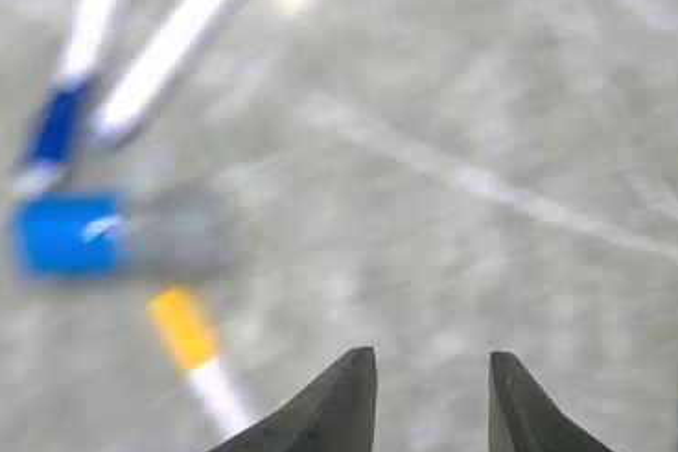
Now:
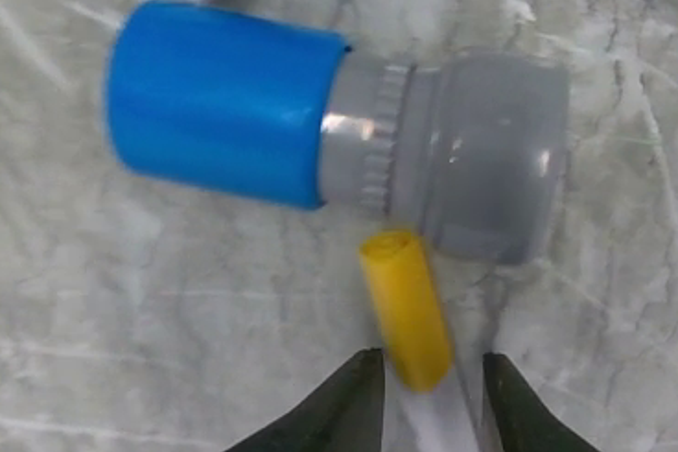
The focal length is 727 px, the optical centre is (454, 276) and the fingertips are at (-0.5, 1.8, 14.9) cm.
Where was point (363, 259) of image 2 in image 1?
[152, 309]
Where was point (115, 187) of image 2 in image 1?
[4, 305]
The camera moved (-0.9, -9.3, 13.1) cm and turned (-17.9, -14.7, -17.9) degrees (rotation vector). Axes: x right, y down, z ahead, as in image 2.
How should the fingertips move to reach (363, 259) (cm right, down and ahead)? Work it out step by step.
In image 1: (152, 309)
Lens distortion: small
Corrected for the turn = (152, 309) rotated by (17.9, 14.7, 17.9) degrees = (382, 19)
Disparity in y = 19 − 259 = -240 px
Pixels from centre = 19 − 276 = -257 px
Depth = (focal length × move down − pixels from centre × move ahead) / disparity = (727 × (-9.3) − (-257) × 13.1) / (-240) = (-6761.1 − (-3366.7)) / (-240) = -3394.4 / (-240) = 14.1 cm
Right of the camera = (x − centre x) × depth / focal length = (363 − 454) × 14.1 / 727 = -1.8 cm
Down from the camera = (y − centre y) × depth / focal length = (259 − 276) × 14.1 / 727 = -0.3 cm
Offset = (right, down, depth) − fingertips = (-1.8, -0.3, 14.1) − (-0.5, 1.8, 14.9) = (-1.3, -2.1, -0.8) cm
Between the fingers? no
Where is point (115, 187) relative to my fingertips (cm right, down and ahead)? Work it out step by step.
In image 1: (4, 305)
Lens distortion: small
Corrected for the turn = (4, 305) rotated by (17.9, 14.7, 17.9) degrees = (257, -22)
Disparity in y = -22 − 187 = -209 px
Pixels from centre = -22 − 276 = -298 px
Depth = (focal length × move down − pixels from centre × move ahead) / disparity = (727 × (-9.3) − (-298) × 13.1) / (-209) = (-6761.1 − (-3903.8)) / (-209) = -2857.3 / (-209) = 13.7 cm
Right of the camera = (x − centre x) × depth / focal length = (115 − 454) × 13.7 / 727 = -6.4 cm
Down from the camera = (y − centre y) × depth / focal length = (187 − 276) × 13.7 / 727 = -1.7 cm
Offset = (right, down, depth) − fingertips = (-6.4, -1.7, 13.7) − (-0.5, 1.8, 14.9) = (-5.9, -3.5, -1.2) cm
Between the fingers? no
